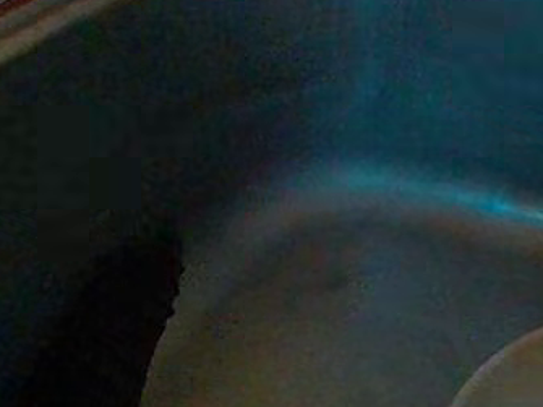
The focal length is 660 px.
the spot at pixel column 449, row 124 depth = 35.8 centimetres
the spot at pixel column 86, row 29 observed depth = 30.6 centimetres
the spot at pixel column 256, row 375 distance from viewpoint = 33.2 centimetres
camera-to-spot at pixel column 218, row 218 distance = 38.2 centimetres
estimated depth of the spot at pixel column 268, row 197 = 39.7 centimetres
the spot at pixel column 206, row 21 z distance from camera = 34.3 centimetres
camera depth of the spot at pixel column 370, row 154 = 39.2 centimetres
